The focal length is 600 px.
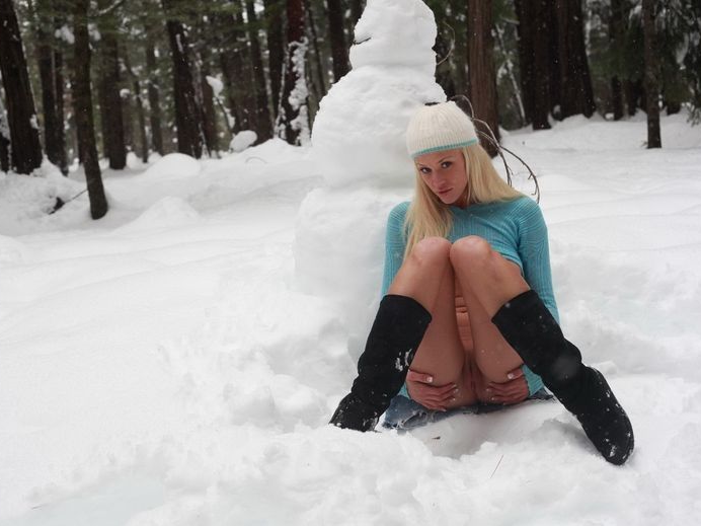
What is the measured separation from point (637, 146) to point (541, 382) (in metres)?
10.5

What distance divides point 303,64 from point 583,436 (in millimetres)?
9363

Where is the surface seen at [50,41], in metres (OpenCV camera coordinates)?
(-5.90, -4.36, 11.74)

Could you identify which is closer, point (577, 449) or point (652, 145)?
point (577, 449)

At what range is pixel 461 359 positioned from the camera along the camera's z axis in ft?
7.29

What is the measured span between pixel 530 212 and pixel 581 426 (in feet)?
2.61

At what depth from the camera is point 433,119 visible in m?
2.23

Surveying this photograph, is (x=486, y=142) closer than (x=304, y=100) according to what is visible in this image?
Yes

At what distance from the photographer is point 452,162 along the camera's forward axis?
2.25 metres

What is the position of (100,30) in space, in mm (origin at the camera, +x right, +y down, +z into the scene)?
(-3628, -3371, 8688)

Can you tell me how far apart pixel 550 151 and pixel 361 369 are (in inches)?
350

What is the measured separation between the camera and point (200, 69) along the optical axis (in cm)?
1702

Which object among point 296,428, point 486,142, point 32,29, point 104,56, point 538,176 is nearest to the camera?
point 296,428

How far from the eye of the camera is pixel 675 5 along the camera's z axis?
1004 centimetres

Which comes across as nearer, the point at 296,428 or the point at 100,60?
the point at 296,428

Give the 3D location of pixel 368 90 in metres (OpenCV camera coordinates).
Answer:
(0.09, -0.84, 2.94)

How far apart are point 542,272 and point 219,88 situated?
52.0ft

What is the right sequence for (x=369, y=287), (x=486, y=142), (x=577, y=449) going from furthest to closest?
(x=486, y=142), (x=369, y=287), (x=577, y=449)

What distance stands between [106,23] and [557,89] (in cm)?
1064

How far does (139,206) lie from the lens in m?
8.74

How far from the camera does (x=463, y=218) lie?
7.74 ft

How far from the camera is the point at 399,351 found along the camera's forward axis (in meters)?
2.01

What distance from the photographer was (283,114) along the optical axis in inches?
474
